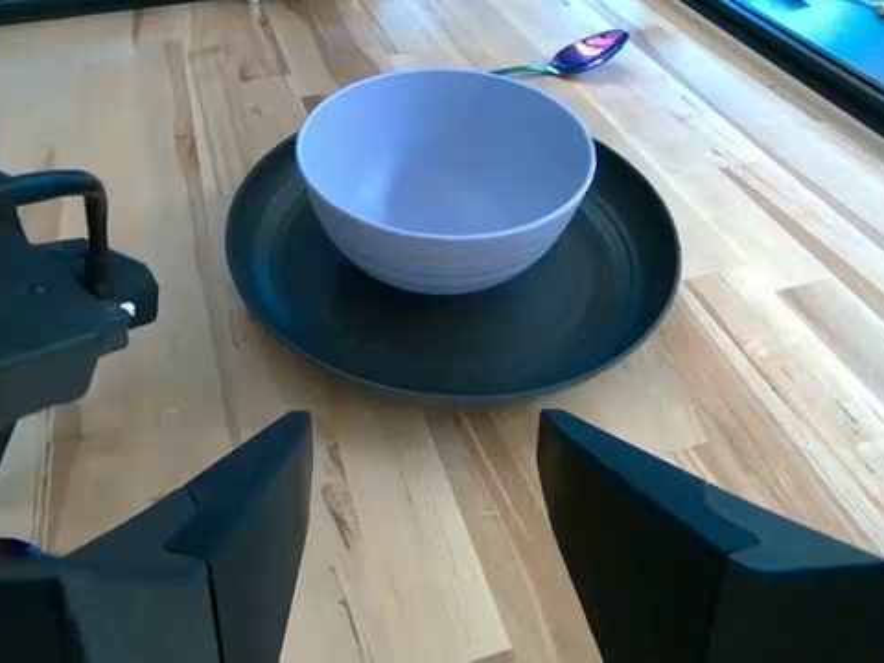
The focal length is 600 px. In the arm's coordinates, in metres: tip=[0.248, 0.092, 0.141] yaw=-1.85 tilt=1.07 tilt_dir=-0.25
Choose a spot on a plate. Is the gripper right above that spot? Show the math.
Plate: at (457, 315)
Spot straight below the gripper: (424, 654)
Offset right in the image ≈ 0.026 m
Offset up in the image ≈ 0.168 m
Image right, in the arm's axes = (cos(yaw), sin(yaw)) = (cos(-1.85), sin(-1.85)) = (-0.276, -0.961)
Image up, in the arm's axes = (-sin(yaw), cos(yaw)) = (0.961, -0.276)
Move = offset right * image right + offset up * image up = 0.026 * (-0.276, -0.961) + 0.168 * (0.961, -0.276) = (0.154, -0.071) m
New position = tip + move = (0.248, 0.092) + (0.154, -0.071) = (0.402, 0.021) m
Length of the move = sqrt(0.154^2 + (-0.071)^2) = 0.170 m
Lined up (within 0.02 m)? 0.170 >= 0.02, so no
